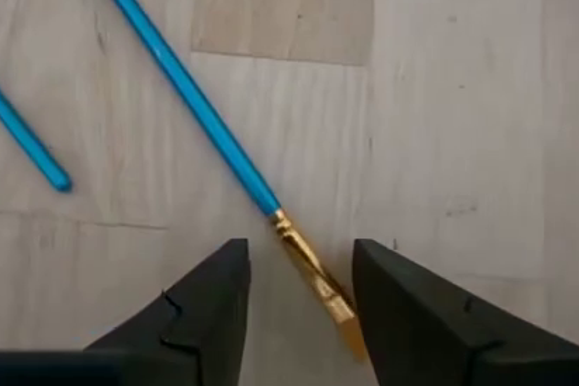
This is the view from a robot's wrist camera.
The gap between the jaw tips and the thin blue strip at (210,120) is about 1.6 inches.
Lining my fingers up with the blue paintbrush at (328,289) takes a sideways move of 0.3 inches right.
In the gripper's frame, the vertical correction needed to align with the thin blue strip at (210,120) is 1.2 inches up.
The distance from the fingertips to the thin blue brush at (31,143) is 2.8 inches.
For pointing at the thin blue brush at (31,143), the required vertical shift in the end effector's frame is up.
